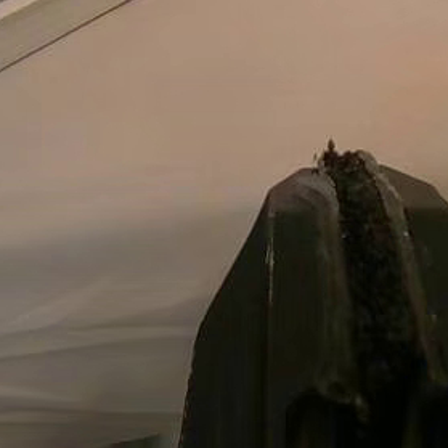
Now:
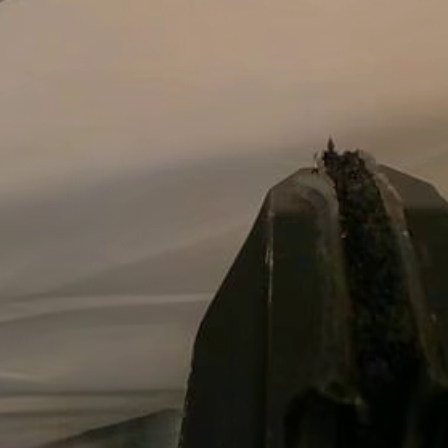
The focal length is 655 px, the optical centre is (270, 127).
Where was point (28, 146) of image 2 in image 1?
[103, 181]
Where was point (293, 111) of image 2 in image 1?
hidden
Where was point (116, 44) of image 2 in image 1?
[190, 81]
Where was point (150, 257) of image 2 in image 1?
[209, 289]
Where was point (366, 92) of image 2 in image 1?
[438, 141]
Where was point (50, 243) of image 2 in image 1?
[116, 273]
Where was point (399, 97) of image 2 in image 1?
out of view
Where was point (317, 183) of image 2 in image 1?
on the gripper
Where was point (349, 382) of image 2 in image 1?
on the gripper
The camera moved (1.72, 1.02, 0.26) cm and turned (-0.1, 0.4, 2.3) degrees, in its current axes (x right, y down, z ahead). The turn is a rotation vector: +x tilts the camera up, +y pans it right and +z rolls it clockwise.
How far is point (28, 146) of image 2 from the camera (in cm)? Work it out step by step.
Match in image 1: (103, 181)
Lens distortion: small
Corrected for the turn = (103, 181) rotated by (0.1, -0.4, -2.3) degrees = (100, 187)
Disparity in x = 100 - 28 = 72 px
Pixels from centre = 100 - 270 = -170 px
Depth = (focal length * move right - pixels from centre * move ahead) / disparity = (655 * 1.72 - (-170) * 0.26) / 72 = (1126.6 - (-44.2)) / 72 = 1170.8 / 72 = 16.3 cm
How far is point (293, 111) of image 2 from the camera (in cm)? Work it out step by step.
Match in image 1: hidden, so can't triangulate
Estimated depth ~ 16.0 cm
